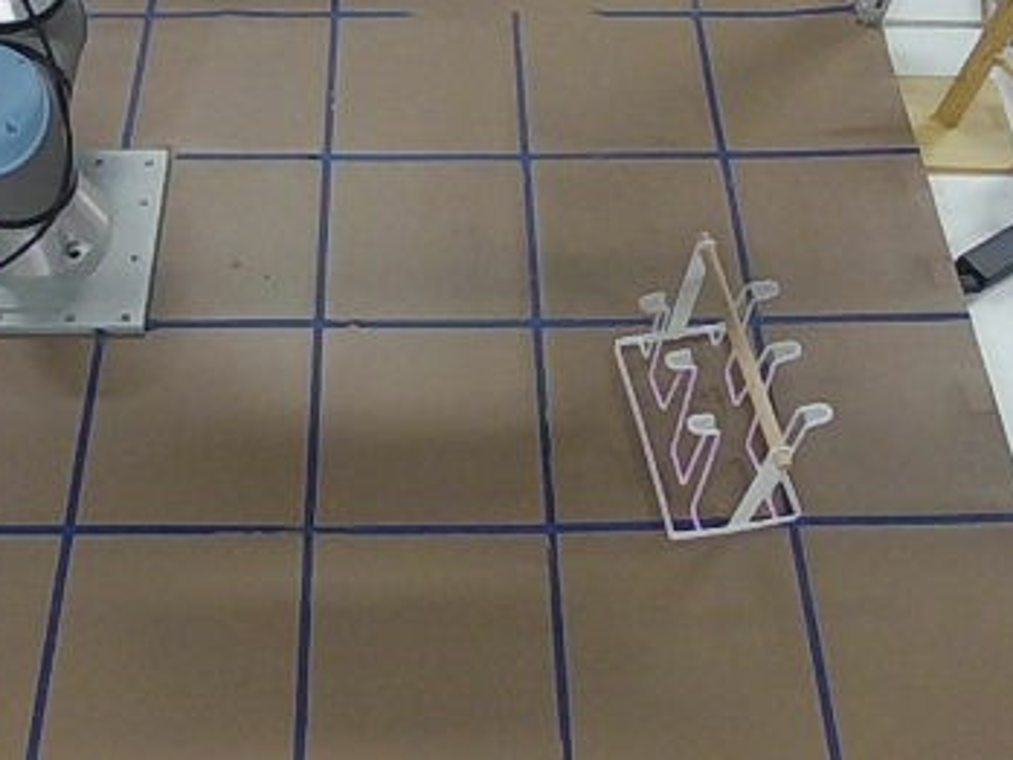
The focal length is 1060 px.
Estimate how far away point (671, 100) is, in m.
1.34
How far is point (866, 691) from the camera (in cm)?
97.9
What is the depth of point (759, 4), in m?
1.42
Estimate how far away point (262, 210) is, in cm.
125.9
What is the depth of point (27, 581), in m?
1.04
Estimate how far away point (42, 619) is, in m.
1.02
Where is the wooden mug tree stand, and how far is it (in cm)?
(965, 117), 139.2 cm
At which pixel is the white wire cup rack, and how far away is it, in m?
(700, 372), 1.146 m
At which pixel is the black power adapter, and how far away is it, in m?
(997, 256), 1.287 m
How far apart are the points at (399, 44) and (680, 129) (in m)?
0.38
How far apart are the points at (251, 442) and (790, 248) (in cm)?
64.9
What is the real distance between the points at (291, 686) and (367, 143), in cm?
66.1
